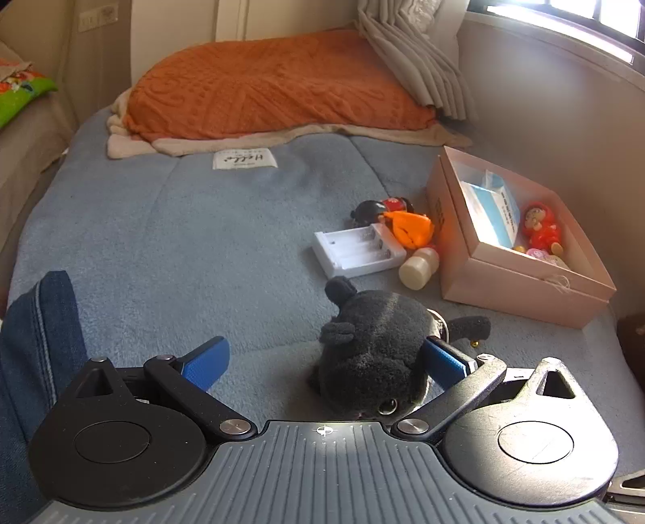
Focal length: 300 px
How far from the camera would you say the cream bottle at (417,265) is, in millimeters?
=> 248 millimeters
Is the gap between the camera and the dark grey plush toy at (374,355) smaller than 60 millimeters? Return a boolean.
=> false
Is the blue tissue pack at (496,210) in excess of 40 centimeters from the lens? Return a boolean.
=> false
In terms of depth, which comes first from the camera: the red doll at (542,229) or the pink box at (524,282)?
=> the pink box
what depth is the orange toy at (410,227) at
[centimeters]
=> 26.2 centimeters
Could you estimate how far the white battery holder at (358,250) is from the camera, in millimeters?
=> 273 millimeters
